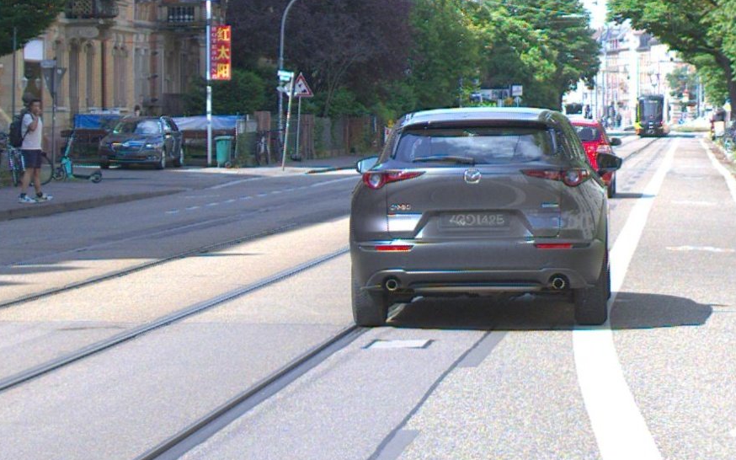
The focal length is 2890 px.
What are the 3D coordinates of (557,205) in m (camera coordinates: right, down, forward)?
(1.26, -0.16, 19.08)

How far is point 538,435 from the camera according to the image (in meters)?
13.6

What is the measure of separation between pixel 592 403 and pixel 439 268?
4.19 metres

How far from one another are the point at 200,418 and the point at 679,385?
2.94 metres

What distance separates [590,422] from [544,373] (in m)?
2.73

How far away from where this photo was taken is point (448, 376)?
16.6m

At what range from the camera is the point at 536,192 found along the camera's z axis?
1917 cm

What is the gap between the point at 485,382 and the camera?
53.5 ft

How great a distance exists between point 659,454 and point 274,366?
191 inches

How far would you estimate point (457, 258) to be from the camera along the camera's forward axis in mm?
19107

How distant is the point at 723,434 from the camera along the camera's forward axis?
13714mm

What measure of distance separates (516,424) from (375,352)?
4.41 m

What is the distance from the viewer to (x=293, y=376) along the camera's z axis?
16.9m

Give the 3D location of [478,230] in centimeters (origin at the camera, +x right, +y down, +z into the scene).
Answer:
(74, 0, 1933)

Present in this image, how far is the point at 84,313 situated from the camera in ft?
72.0

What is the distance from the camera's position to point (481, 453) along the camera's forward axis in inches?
505

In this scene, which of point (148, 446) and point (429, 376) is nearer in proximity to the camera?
point (148, 446)

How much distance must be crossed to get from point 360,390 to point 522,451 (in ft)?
9.53

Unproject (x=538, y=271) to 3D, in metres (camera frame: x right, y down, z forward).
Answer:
(1.12, 0.28, 19.05)
